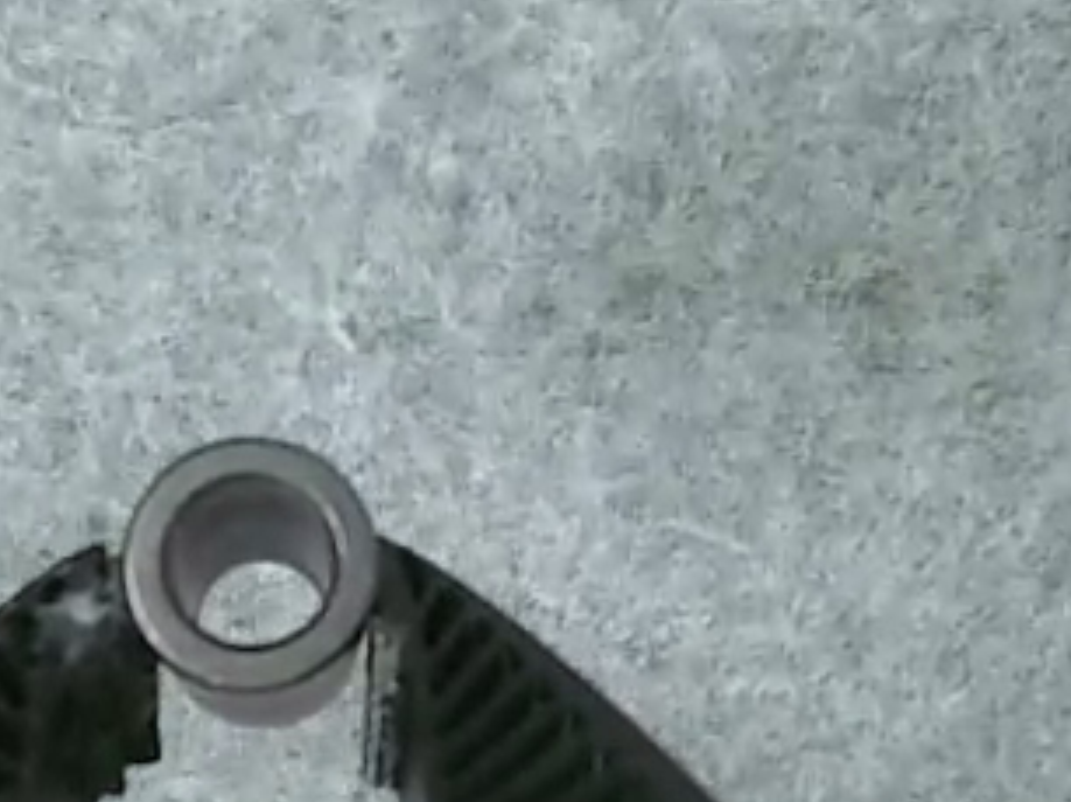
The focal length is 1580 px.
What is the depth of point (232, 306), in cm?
19.9
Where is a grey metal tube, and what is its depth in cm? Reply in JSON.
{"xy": [253, 506], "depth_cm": 12.4}
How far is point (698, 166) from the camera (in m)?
0.203
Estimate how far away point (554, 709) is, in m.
0.113
